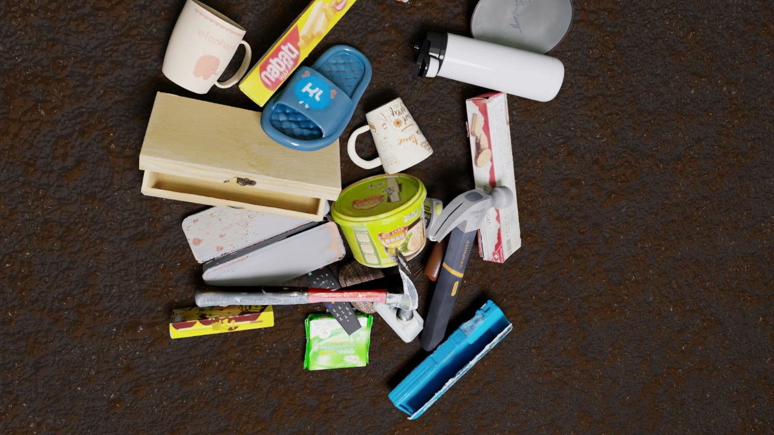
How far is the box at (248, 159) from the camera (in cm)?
76.2
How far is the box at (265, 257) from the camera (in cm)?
85.0
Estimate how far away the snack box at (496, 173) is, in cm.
91.3
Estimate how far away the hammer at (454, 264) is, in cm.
90.2
